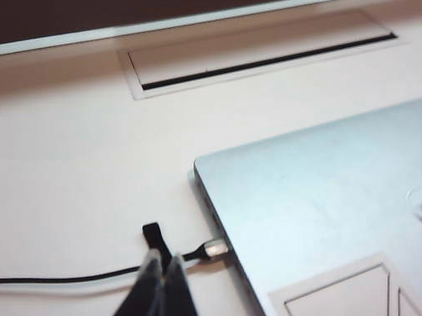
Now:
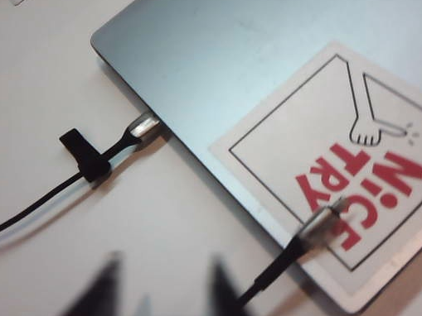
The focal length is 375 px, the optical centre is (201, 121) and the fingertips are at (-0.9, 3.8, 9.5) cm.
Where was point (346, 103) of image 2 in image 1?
[381, 307]
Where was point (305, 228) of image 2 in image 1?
out of view
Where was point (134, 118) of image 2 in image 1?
[209, 237]
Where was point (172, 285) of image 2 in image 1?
out of view
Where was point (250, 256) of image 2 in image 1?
out of view
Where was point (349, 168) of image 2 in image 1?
out of view
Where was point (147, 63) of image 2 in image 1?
[235, 200]
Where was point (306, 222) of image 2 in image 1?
out of view
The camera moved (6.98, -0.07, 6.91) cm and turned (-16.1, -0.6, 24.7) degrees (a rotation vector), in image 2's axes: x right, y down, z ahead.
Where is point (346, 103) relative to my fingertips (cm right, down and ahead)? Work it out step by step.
Match in image 1: (381, 307)
Lens distortion: small
With the camera's turn undone = (381, 307) rotated by (16.1, 0.6, -24.7) degrees = (410, 108)
Shift in x = 410 − 346 = 64 px
Pixels from centre = 410 − 201 = 209 px
Depth = (focal length × move right − pixels from centre × move ahead) ÷ shift = (375 × 6.98 − 209 × 6.91) ÷ 64 = (2617.5 − 1444.19) ÷ 64 = 1173.31 ÷ 64 = 18.3 cm
Right of the camera = (x − centre x) × depth ÷ focal length = (346 − 201) × 18.3 ÷ 375 = 7.1 cm
Down from the camera = (y − centre y) × depth ÷ focal length = (103 − 121) × 18.3 ÷ 375 = -0.9 cm
Offset = (right, down, depth) − fingertips = (7.1, -0.9, 18.3) − (-0.9, 3.8, 9.5) = (8.0, -4.7, 8.8) cm
Between the fingers? no
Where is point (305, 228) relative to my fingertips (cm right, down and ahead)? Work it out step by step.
Match in image 1: out of view, so can't triangulate
Estimated depth ≈ 15.1 cm
Right of the camera = (x − centre x) × depth ÷ focal length = (305 − 201) × 15.1 ÷ 375 = 4.2 cm
Down from the camera = (y − centre y) × depth ÷ focal length = (228 − 121) × 15.1 ÷ 375 = 4.3 cm
Offset = (right, down, depth) − fingertips = (4.2, 4.3, 15.1) − (-0.9, 3.8, 9.5) = (5.1, 0.5, 5.6) cm
Between the fingers? no
